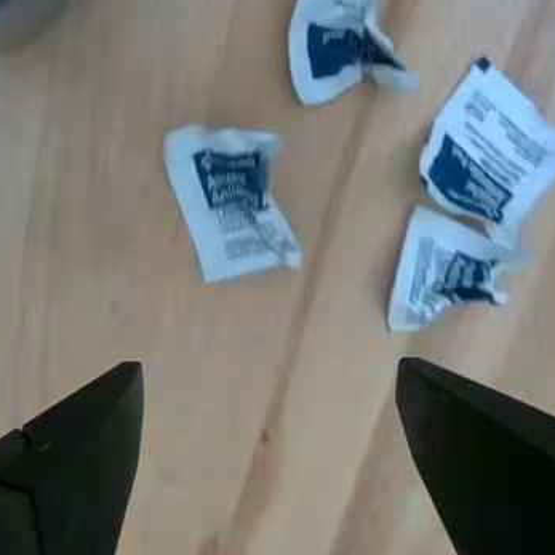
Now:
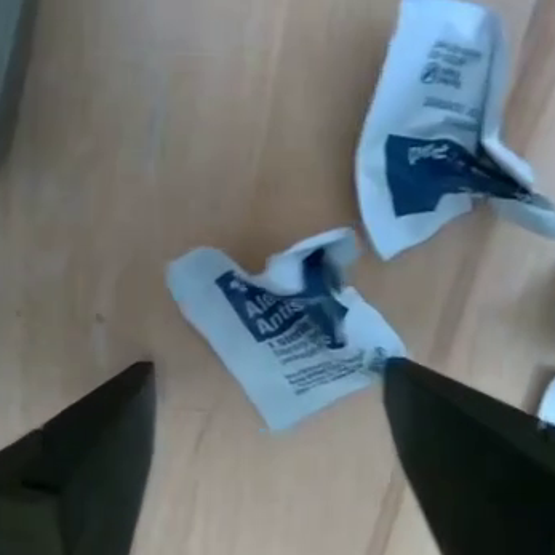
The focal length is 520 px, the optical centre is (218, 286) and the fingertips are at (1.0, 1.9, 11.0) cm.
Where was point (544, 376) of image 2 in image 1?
[409, 206]
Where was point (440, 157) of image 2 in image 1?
[341, 38]
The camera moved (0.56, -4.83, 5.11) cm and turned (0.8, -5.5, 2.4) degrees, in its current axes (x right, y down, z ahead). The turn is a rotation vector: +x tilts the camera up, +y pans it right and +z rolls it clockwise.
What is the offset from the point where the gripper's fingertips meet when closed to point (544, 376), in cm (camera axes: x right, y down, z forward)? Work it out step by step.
In image 1: (409, 206)
Lens distortion: small
With the camera's turn undone = (409, 206) rotated by (-0.8, 5.5, -2.4) degrees = (464, 201)
Disparity in y = 201 − 376 = -175 px
Pixels from centre = 201 − 286 = -85 px
Depth = (focal length × move down − pixels from centre × move ahead) ÷ disparity = (520 × (-4.83) − (-85) × 5.11) ÷ (-175) = (-2511.6 − (-434.35)) ÷ (-175) = -2077.25 ÷ (-175) = 11.9 cm
Right of the camera = (x − centre x) × depth ÷ focal length = (544 − 218) × 11.9 ÷ 520 = 7.5 cm
Down from the camera = (y − centre y) × depth ÷ focal length = (376 − 286) × 11.9 ÷ 520 = 2.1 cm
Offset = (right, down, depth) − fingertips = (7.5, 2.1, 11.9) − (1.0, 1.9, 11.0) = (6.5, 0.2, 0.9) cm
Between the fingers? no
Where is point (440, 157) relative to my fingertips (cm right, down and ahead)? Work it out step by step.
In image 1: (341, 38)
Lens distortion: small
With the camera's turn undone = (341, 38) rotated by (-0.8, 5.5, -2.4) degrees = (383, 34)
Disparity in y = 34 − 157 = -123 px
Pixels from centre = 34 − 286 = -252 px
Depth = (focal length × move down − pixels from centre × move ahead) ÷ disparity = (520 × (-4.83) − (-252) × 5.11) ÷ (-123) = (-2511.6 − (-1287.72)) ÷ (-123) = -1223.88 ÷ (-123) = 10.0 cm
Right of the camera = (x − centre x) × depth ÷ focal length = (440 − 218) × 10.0 ÷ 520 = 4.3 cm
Down from the camera = (y − centre y) × depth ÷ focal length = (157 − 286) × 10.0 ÷ 520 = -2.5 cm
Offset = (right, down, depth) − fingertips = (4.3, -2.5, 10.0) − (1.0, 1.9, 11.0) = (3.3, -4.4, -1.0) cm
Between the fingers? no
